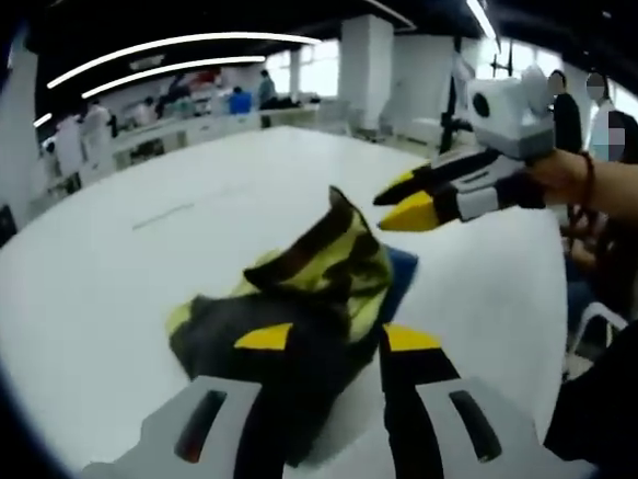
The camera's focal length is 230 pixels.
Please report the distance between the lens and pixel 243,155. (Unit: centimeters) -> approximately 63.6 cm
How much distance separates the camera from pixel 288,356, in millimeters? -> approximately 85 mm
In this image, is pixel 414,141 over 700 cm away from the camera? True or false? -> false
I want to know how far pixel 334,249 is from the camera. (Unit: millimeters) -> approximately 165 mm
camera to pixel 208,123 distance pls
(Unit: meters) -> approximately 1.827 m
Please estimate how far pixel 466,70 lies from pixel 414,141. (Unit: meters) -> approximately 4.041 m
